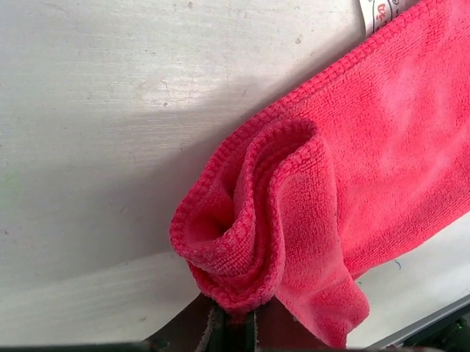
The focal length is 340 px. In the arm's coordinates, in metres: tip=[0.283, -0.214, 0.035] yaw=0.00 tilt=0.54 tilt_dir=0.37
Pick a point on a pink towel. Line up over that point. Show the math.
Pink towel: pixel (356, 166)
Going straight down, the gripper lands at: (219, 234)
Error right in the image ≈ 0.068 m
Error up in the image ≈ 0.027 m
Image right, in the arm's axes = (cos(yaw), sin(yaw)) = (cos(0.00), sin(0.00)) = (1.000, 0.000)
Image up, in the arm's axes = (-sin(yaw), cos(yaw)) = (0.000, 1.000)
Move = error right * image right + error up * image up = 0.068 * (1.000, 0.000) + 0.027 * (0.000, 1.000) = (0.068, 0.027) m
New position = tip + move = (0.283, -0.214) + (0.068, 0.027) = (0.351, -0.187) m
Length of the move = sqrt(0.068^2 + 0.027^2) = 0.073 m
Lined up to begin with (within 0.02 m)? 0.073 >= 0.02, so no
